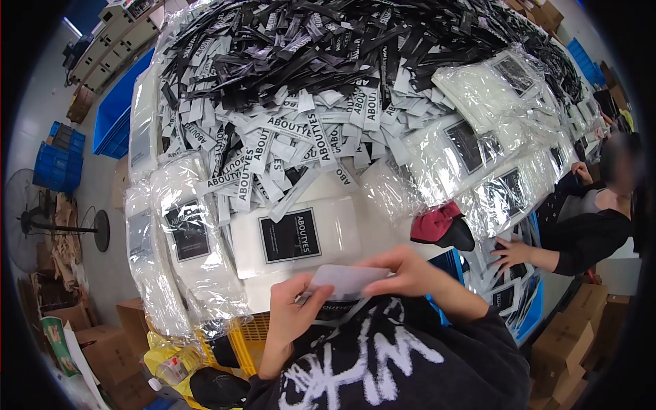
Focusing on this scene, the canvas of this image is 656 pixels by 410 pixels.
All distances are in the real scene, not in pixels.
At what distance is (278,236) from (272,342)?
187 millimetres

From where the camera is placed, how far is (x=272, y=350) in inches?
9.91

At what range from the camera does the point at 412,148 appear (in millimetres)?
310

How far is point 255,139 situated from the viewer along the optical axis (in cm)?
31.2

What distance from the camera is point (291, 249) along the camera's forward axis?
0.370m

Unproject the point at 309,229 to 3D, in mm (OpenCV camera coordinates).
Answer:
(-33, 42, 369)

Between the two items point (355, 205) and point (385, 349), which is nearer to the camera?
point (385, 349)

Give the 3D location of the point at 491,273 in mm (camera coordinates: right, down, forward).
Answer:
(486, 201, 458)

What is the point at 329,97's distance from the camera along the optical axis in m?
0.289

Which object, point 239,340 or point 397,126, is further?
point 239,340

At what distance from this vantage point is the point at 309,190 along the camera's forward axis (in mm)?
385

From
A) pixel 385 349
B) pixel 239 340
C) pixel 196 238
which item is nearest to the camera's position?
pixel 385 349

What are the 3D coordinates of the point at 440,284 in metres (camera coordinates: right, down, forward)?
(0.155, 0.108, 0.245)

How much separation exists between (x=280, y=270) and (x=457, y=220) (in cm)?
34.5

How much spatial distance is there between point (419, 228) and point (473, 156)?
0.162 m

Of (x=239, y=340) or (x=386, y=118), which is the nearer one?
(x=386, y=118)

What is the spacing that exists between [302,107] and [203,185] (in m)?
0.203

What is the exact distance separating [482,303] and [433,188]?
22.3cm

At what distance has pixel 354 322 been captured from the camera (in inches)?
11.80

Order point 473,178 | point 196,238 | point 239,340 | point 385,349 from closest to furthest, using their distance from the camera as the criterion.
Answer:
point 385,349 → point 473,178 → point 196,238 → point 239,340

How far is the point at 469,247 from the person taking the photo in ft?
1.062

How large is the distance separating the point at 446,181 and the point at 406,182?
6.9 centimetres

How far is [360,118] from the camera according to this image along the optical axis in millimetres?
307
